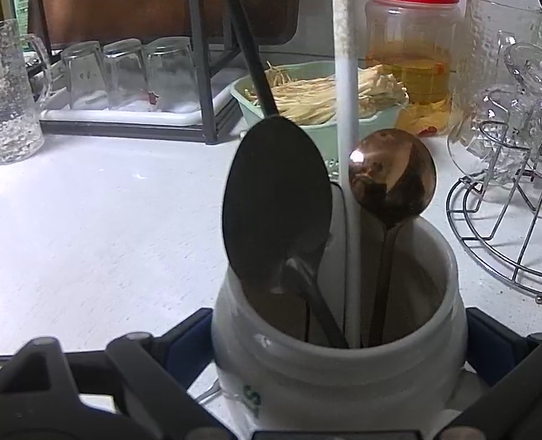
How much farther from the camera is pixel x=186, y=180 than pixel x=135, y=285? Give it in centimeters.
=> Roughly 10.0 centimetres farther from the camera.
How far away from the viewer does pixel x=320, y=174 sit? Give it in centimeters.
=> Depth: 10.7 centimetres.
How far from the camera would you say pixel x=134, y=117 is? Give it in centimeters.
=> The depth is 45.9 centimetres.
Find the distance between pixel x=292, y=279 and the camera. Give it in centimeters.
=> Roughly 10.9 centimetres from the viewpoint.
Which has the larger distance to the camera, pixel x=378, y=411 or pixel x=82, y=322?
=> pixel x=82, y=322
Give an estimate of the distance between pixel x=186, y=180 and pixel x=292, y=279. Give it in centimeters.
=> I'd say 30.2 centimetres.
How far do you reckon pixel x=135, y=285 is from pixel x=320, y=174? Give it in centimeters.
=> Best guess: 22.4 centimetres.
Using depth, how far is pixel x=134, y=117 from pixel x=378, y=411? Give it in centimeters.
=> It's about 43.7 centimetres.
